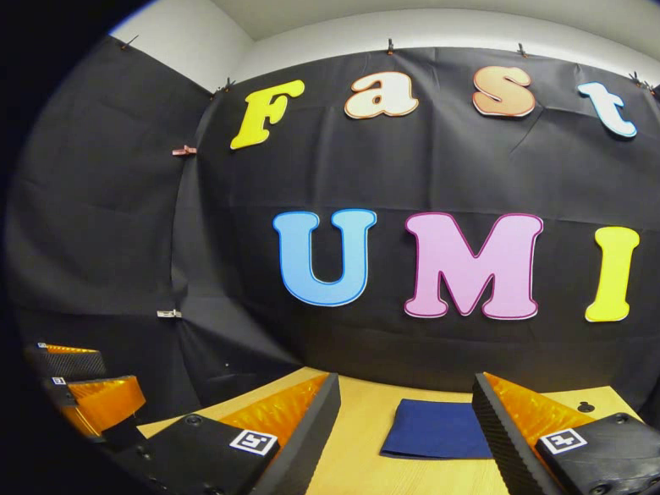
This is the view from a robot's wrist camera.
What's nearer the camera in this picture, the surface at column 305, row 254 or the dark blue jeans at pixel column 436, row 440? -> the dark blue jeans at pixel column 436, row 440
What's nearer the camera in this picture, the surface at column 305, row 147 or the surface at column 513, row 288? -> the surface at column 513, row 288
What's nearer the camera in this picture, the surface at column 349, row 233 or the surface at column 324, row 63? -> the surface at column 349, row 233
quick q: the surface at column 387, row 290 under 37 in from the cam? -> yes
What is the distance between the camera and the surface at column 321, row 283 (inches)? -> 30.7 in
